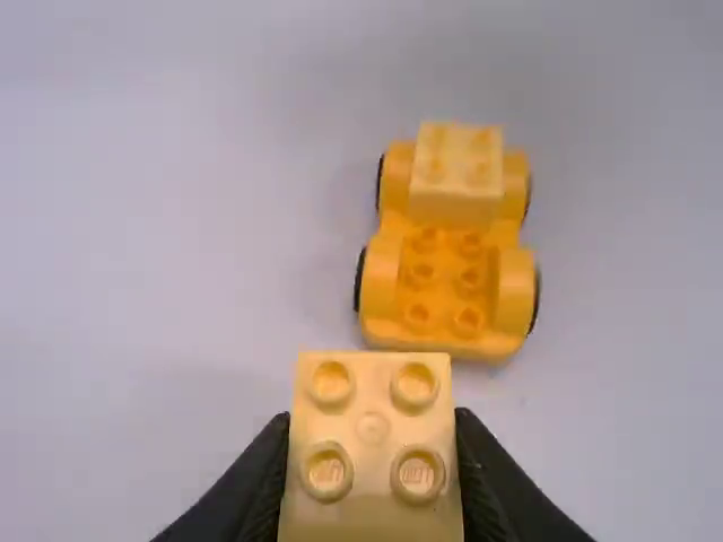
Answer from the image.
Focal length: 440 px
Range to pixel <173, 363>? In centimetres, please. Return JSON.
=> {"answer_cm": 16.1}
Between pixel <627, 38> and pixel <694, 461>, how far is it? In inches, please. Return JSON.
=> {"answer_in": 9.6}
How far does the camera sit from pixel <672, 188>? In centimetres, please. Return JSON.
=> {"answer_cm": 20.0}
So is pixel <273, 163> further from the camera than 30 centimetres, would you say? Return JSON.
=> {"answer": false}
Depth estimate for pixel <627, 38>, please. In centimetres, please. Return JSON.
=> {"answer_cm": 26.4}
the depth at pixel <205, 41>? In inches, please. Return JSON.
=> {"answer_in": 10.7}
